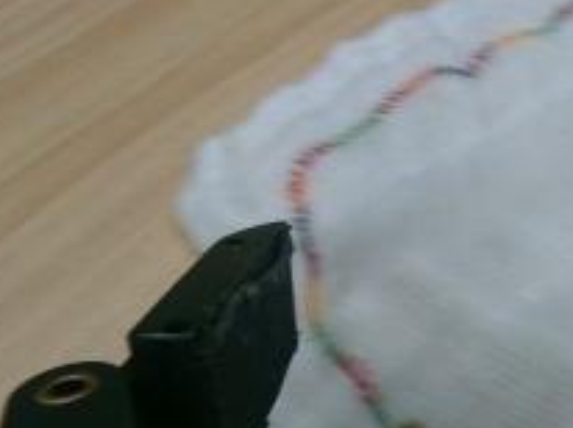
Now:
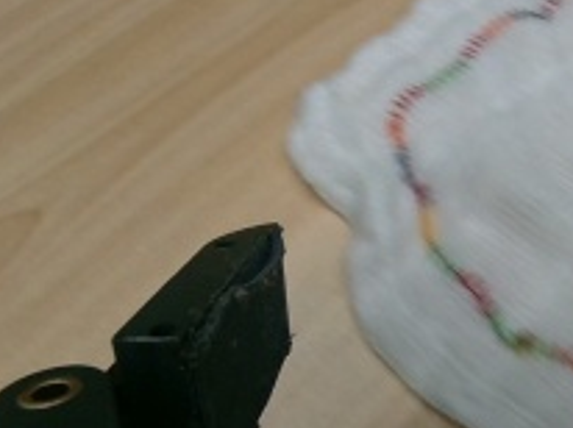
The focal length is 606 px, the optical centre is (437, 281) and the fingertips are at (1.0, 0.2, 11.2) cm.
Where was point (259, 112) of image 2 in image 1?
[151, 179]
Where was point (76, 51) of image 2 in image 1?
out of view
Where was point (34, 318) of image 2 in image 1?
out of view
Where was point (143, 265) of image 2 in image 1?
[1, 361]
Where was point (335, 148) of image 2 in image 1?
[226, 212]
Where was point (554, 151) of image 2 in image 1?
[465, 225]
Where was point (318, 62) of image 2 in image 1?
[219, 120]
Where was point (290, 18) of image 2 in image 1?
[190, 64]
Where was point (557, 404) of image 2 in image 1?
out of view
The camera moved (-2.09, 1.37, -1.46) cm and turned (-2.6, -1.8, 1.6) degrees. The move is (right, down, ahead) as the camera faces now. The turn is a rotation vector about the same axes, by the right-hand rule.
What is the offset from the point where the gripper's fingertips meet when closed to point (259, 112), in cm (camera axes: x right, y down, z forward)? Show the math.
In image 1: (151, 179)
Lens distortion: small
With the camera's turn undone = (151, 179) rotated by (2.6, 1.8, -1.6) degrees = (169, 160)
Shift in x = 169 − 259 = -90 px
Pixels from centre = 169 − 437 = -268 px
Depth = (focal length × move right − pixels from centre × move ahead) ÷ shift = (606 × (-2.09) − (-268) × (-1.46)) ÷ (-90) = (-1266.54 − 391.28) ÷ (-90) = -1657.82 ÷ (-90) = 18.4 cm
Right of the camera = (x − centre x) × depth ÷ focal length = (259 − 437) × 18.4 ÷ 606 = -5.4 cm
Down from the camera = (y − centre y) × depth ÷ focal length = (112 − 281) × 18.4 ÷ 606 = -5.1 cm
From the fingertips = (right, down, depth) − fingertips = (-5.4, -5.1, 18.4) − (1.0, 0.2, 11.2) = (-6.4, -5.3, 7.2) cm
Between the fingers? no
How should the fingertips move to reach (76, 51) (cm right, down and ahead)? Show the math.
In image 1: out of view, so can't triangulate
Estimated depth ≈ 19.3 cm
Right of the camera = (x − centre x) × depth ÷ focal length = (76 − 437) × 19.3 ÷ 606 = -11.5 cm
Down from the camera = (y − centre y) × depth ÷ focal length = (51 − 281) × 19.3 ÷ 606 = -7.3 cm
From the fingertips = (right, down, depth) − fingertips = (-11.5, -7.3, 19.3) − (1.0, 0.2, 11.2) = (-12.5, -7.5, 8.1) cm
Between the fingers? no
